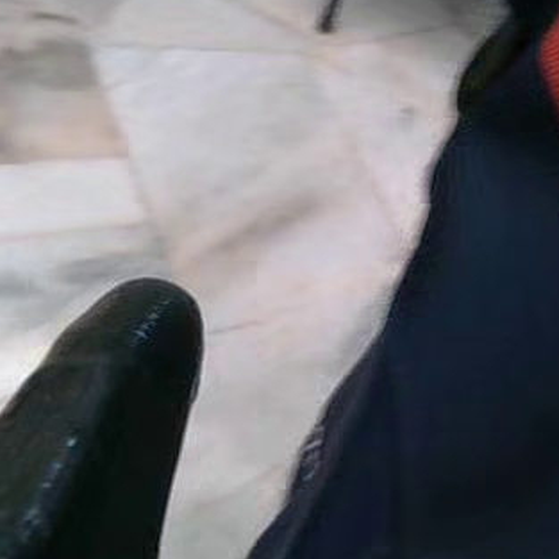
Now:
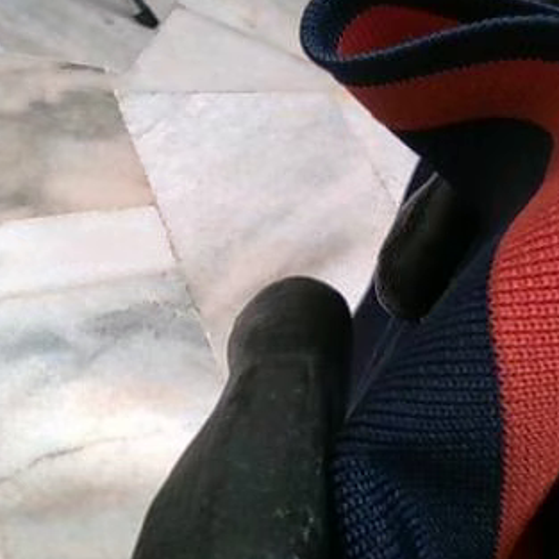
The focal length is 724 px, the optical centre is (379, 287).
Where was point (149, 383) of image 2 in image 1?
hidden
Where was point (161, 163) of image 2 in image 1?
[134, 116]
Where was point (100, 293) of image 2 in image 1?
[69, 241]
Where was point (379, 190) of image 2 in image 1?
[350, 153]
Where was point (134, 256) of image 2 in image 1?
[104, 206]
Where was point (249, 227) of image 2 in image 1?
[220, 183]
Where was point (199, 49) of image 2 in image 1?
[174, 5]
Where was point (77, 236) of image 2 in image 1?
[47, 185]
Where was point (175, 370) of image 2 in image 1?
hidden
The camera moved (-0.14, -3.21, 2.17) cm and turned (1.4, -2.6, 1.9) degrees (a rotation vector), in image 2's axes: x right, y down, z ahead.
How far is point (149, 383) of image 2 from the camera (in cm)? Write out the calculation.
Same point in image 1: hidden, so can't triangulate
Depth by eye ~ 86.8 cm
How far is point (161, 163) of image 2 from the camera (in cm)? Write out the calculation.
Same point in image 1: (134, 116)
Lens distortion: small
Without the rotation = (134, 116) rotated by (-1.4, 2.6, -1.9) degrees = (166, 144)
Parallax in y = 144 - 163 = -19 px
Pixels from centre = 144 - 287 = -143 px
Depth = (focal length * move down - pixels from centre * move ahead) / parallax = (724 * (-3.21) - (-143) * 2.17) / (-19) = (-2324.04 - (-310.31)) / (-19) = -2013.73 / (-19) = 106.0 cm
